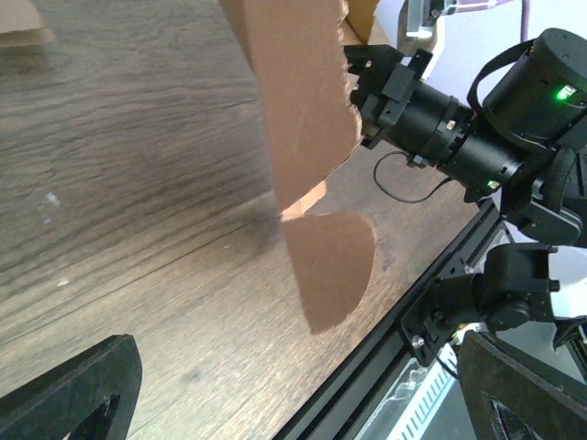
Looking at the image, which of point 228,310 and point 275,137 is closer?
point 275,137

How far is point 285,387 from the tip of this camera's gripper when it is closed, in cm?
26.7

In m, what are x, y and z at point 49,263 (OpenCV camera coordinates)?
(-0.178, 0.029, 0.255)

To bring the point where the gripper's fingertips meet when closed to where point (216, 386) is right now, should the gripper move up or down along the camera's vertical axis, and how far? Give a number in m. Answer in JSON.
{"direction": "down", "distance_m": 0.101}

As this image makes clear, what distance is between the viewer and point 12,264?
24.3 cm

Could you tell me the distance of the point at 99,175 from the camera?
0.962 ft

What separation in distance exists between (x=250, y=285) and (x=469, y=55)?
1.886ft

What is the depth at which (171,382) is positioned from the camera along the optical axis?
0.278 meters

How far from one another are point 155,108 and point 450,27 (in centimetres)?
55.4

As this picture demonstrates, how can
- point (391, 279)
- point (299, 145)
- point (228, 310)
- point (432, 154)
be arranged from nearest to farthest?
point (299, 145) → point (432, 154) → point (228, 310) → point (391, 279)

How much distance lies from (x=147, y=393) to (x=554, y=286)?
388mm

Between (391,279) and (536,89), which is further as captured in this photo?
(391,279)

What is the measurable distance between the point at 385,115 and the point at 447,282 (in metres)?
0.298

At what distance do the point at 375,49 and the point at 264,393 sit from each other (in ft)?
1.010

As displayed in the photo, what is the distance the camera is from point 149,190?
314mm

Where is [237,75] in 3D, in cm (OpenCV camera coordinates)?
(-7.0, -17.1, 41.5)

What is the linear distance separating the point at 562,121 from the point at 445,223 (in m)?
0.353

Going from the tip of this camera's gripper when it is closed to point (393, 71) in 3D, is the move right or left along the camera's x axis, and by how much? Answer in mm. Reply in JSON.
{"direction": "right", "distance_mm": 71}

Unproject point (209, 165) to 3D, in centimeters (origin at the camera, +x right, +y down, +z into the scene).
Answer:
(-8.7, -5.7, 35.8)

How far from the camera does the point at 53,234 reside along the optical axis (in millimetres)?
262

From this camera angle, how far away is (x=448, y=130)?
0.925ft

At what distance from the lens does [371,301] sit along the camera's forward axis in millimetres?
434

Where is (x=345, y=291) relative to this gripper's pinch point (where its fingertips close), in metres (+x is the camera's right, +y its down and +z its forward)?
(0.017, -0.010, 0.034)

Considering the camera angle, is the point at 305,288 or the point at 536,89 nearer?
the point at 305,288

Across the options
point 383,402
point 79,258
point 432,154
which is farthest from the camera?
point 383,402

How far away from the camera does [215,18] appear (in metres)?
0.421

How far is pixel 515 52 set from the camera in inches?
10.25
